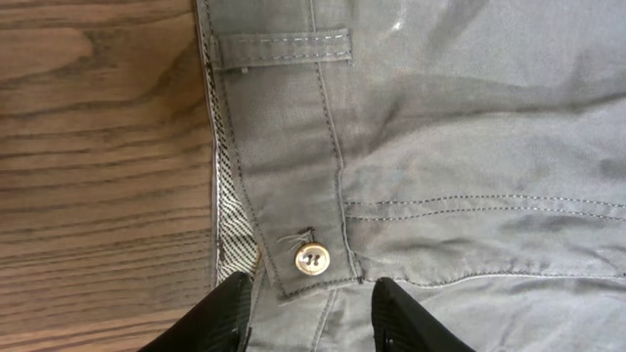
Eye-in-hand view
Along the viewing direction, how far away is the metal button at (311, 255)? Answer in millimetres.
150
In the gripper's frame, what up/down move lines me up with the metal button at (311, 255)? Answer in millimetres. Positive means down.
27
